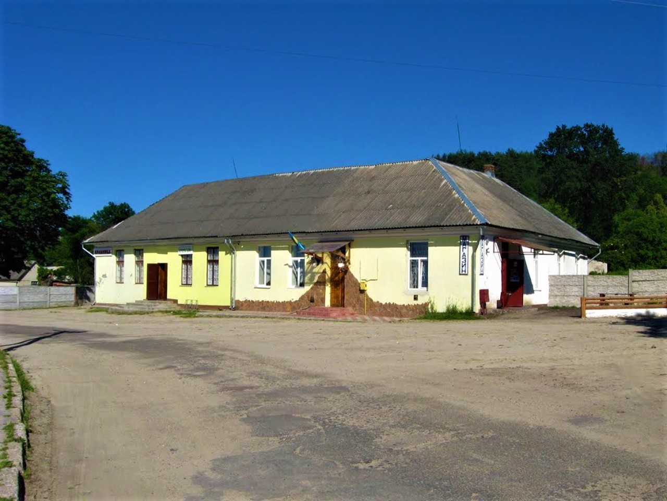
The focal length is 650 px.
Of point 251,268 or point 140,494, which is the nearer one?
point 140,494

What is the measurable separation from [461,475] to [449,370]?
534 centimetres

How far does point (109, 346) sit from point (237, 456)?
10561 mm

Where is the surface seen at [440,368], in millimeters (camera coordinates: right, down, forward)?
(1851, 2041, 11344)

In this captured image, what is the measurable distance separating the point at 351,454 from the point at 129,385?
5.32m

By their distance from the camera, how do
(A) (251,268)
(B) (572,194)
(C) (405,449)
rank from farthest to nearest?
1. (B) (572,194)
2. (A) (251,268)
3. (C) (405,449)

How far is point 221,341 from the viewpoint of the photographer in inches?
655

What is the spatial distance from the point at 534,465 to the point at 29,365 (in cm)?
1075

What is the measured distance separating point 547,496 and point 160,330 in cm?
1691

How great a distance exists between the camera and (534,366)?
1120 cm

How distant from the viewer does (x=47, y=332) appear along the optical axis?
20359mm

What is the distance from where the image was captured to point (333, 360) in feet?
41.6

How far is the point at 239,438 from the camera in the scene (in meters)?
7.22

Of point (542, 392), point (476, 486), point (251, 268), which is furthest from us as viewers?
point (251, 268)

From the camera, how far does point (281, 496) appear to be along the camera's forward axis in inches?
214

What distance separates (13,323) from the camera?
2530cm

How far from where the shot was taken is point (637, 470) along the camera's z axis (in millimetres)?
5812

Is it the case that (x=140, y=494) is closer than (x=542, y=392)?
Yes

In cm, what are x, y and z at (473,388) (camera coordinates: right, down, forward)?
(203, 200, 945)

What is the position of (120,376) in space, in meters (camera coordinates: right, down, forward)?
(-3.77, 2.21, 11.52)

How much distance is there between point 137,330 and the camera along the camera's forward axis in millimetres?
20797

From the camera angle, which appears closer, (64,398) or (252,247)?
(64,398)

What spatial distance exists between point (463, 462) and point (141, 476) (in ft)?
9.84
